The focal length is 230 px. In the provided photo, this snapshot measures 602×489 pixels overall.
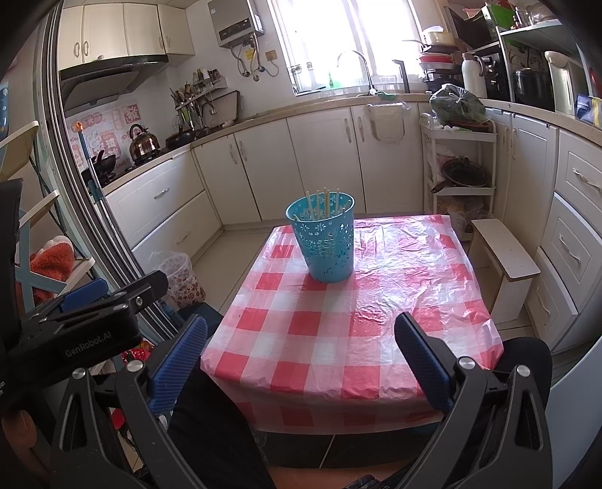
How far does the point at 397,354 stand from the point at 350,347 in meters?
0.08

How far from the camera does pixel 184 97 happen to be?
151.0 centimetres

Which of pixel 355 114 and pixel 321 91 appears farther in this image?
pixel 321 91

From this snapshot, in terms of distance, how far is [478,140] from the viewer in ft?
2.32

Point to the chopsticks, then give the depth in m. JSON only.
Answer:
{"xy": [324, 203], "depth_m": 0.490}

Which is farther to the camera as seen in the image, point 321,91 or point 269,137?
point 321,91

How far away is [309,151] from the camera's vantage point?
4.078ft

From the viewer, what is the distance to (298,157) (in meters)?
1.28

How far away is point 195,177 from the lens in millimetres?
1473

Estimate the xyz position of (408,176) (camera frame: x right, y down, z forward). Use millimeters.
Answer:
(607, -425, 1158)

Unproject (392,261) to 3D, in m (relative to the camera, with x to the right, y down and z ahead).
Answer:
(0.205, 0.022, 0.488)

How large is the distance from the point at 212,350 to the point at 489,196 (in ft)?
4.28

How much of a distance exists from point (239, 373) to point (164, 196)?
1278 millimetres

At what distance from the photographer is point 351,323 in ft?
1.26

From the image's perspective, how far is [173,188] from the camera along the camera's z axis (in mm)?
1284

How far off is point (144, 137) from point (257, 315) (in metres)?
1.57

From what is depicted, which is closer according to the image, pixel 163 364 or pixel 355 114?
pixel 163 364

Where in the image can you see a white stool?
(504,260)

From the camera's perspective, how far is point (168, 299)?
1.04 meters
